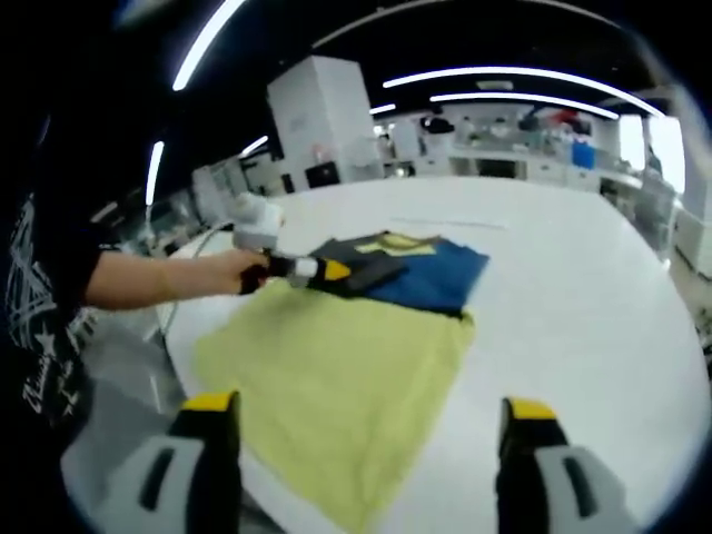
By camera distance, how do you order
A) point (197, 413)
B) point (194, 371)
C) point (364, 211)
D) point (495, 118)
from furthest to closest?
1. point (495, 118)
2. point (364, 211)
3. point (194, 371)
4. point (197, 413)

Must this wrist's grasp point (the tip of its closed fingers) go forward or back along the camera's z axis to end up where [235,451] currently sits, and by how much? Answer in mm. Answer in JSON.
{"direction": "back", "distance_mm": 59}

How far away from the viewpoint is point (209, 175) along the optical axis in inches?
163.91

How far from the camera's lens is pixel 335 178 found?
2.69 meters

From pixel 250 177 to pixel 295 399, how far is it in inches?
236.58

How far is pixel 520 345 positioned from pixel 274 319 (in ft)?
1.06

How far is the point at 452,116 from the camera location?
3999mm

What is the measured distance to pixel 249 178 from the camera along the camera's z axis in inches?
190.05

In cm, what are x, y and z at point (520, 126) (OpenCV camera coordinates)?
(333.5, -344.6, 331.1)

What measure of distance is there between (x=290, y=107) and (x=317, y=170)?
1211 mm

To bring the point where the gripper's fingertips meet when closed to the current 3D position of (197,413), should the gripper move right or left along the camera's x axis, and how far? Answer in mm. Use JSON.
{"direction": "left", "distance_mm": 81}

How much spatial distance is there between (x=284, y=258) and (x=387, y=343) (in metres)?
0.17

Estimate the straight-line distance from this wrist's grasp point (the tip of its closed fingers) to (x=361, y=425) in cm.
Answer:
8.6

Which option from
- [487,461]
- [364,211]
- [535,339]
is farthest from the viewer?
[364,211]

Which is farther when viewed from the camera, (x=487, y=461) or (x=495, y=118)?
(x=495, y=118)

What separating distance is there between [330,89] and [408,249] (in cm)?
319.8

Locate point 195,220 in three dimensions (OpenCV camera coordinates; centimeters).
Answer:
(-391.6, -151.3, 421.4)

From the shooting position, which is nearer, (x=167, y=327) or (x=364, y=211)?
(x=167, y=327)

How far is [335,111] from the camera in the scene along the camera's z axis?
2443 mm

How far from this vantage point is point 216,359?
0.29m

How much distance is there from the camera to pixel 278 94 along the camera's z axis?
2387mm

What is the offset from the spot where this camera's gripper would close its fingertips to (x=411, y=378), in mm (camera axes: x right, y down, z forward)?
(32, 31, 77)

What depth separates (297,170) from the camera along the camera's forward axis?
308.6 cm

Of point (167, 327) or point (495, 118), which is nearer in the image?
point (167, 327)

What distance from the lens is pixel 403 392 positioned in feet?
0.64

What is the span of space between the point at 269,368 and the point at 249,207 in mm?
204

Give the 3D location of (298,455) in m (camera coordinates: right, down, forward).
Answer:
(-0.060, 0.153, 0.165)
